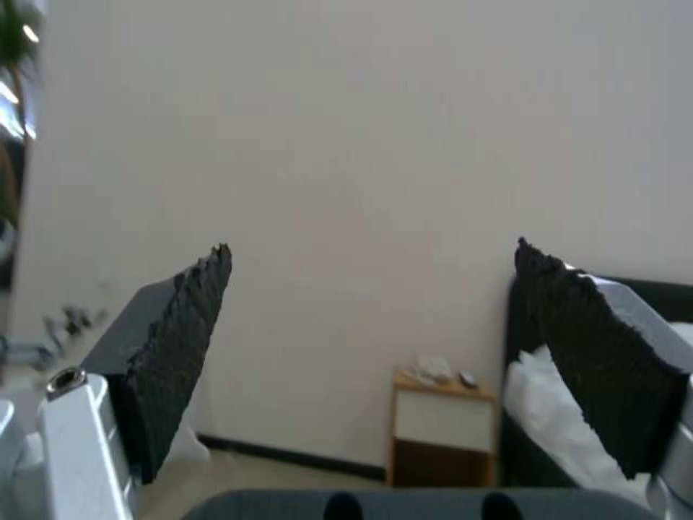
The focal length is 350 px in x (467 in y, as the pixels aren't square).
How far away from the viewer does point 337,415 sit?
172.5 cm

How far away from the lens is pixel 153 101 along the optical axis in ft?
6.360

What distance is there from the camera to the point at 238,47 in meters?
1.883

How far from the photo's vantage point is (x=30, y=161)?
2.040m

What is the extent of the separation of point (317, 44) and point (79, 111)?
1.411 metres

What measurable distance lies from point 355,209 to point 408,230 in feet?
0.906

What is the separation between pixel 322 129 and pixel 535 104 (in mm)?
1040

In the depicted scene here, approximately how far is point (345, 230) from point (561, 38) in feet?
4.055

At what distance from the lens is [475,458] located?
1.347 m

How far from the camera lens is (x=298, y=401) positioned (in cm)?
175.5

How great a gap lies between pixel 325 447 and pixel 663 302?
1.598 m

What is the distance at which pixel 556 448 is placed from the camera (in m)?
1.049

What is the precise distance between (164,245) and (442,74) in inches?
63.07

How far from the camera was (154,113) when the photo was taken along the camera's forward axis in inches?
76.22

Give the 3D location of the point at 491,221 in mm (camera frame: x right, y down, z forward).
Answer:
(690, -129, 1681)

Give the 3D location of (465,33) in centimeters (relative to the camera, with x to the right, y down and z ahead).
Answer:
(58.1, -82.6, 172.7)

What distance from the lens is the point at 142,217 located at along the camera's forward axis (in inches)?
75.74

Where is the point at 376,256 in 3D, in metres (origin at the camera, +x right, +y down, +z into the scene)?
(0.141, -0.003, 1.742)
